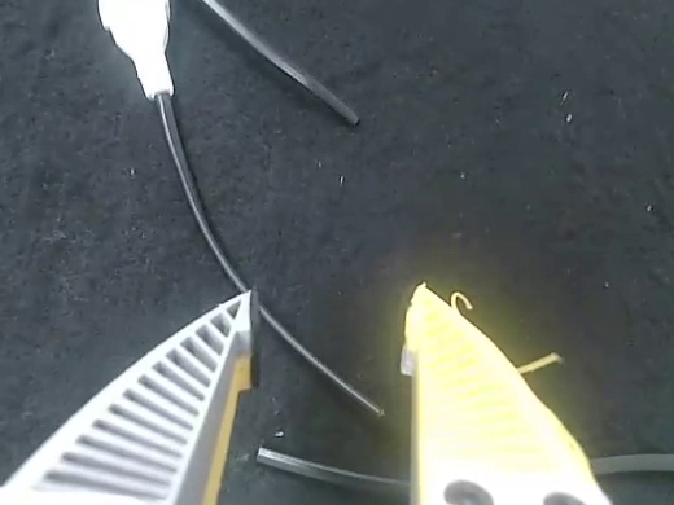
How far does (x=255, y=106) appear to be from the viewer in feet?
0.668

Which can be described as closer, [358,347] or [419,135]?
[358,347]

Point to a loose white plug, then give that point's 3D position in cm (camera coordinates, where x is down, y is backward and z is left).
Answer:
[136,21], at (-7.9, -19.7, 6.8)

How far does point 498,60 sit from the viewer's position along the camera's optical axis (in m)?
0.232

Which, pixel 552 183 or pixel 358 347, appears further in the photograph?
pixel 552 183

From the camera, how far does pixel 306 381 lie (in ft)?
0.576

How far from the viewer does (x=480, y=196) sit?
0.209 metres

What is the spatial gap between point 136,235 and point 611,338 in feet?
0.513

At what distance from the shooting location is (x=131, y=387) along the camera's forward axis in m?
0.096

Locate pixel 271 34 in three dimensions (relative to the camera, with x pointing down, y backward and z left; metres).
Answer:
(-0.081, -0.216, 0.024)

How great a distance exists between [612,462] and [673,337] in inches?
1.97

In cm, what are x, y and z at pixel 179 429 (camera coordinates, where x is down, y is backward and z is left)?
(2.6, -8.9, 2.4)

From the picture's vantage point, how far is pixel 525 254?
0.204m

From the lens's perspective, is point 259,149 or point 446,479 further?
point 259,149

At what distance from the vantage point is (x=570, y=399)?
0.189m

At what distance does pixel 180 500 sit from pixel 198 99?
15.1 cm

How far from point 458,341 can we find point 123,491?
0.066m

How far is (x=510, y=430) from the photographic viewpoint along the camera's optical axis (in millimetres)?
93
